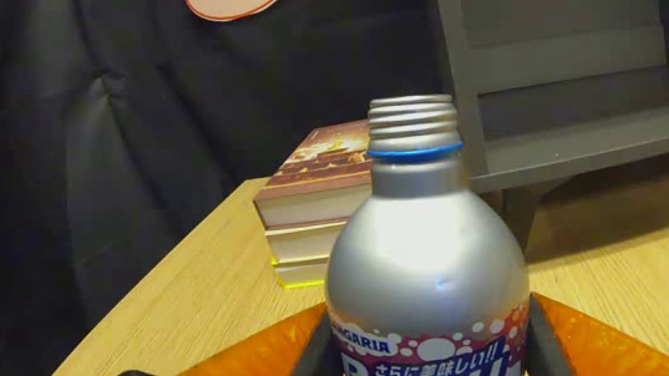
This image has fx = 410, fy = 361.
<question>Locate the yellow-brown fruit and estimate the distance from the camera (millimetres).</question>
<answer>yellow-brown fruit not visible</answer>
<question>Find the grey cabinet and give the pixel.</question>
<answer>[618, 107]</answer>
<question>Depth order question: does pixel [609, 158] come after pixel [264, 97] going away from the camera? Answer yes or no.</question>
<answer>no</answer>
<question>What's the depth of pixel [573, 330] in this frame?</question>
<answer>about 106 millimeters</answer>
